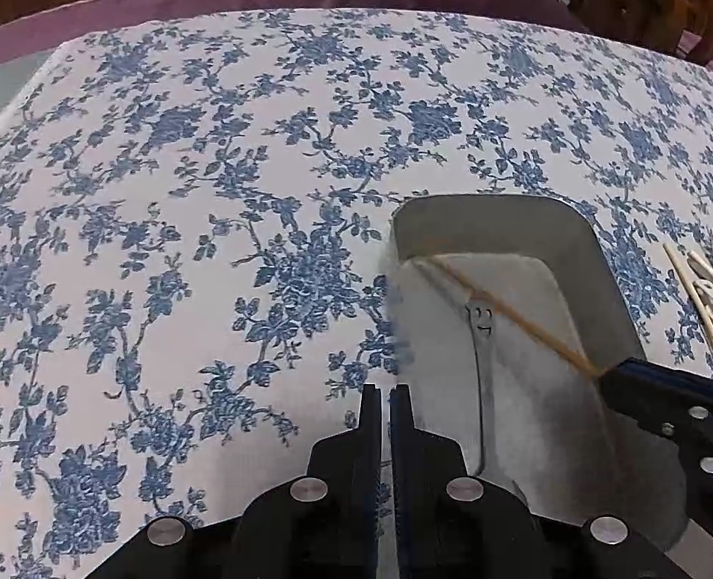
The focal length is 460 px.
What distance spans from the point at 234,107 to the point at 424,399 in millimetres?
306

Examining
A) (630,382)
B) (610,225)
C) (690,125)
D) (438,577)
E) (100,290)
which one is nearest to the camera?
(438,577)

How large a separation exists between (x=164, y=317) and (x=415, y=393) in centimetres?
15.4

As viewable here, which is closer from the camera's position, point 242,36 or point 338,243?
point 338,243

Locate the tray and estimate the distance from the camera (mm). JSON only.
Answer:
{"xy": [597, 255], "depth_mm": 240}

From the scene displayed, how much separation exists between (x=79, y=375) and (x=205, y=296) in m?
0.09

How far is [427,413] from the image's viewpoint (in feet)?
0.77

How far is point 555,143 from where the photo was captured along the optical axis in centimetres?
37.8

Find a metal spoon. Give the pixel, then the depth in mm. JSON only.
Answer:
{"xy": [485, 375], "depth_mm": 247}

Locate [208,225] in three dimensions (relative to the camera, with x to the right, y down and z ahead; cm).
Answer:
(-10.1, -4.3, 30.0)

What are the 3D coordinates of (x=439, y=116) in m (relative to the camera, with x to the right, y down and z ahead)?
(0.073, -0.155, 0.387)

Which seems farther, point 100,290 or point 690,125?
point 690,125

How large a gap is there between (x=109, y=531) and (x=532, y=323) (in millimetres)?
270

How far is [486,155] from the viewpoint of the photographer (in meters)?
0.36

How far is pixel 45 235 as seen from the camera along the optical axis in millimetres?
294

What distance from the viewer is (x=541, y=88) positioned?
43.7 cm

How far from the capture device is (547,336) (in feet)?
0.85

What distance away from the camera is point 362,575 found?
6.7cm

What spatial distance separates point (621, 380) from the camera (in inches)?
6.13
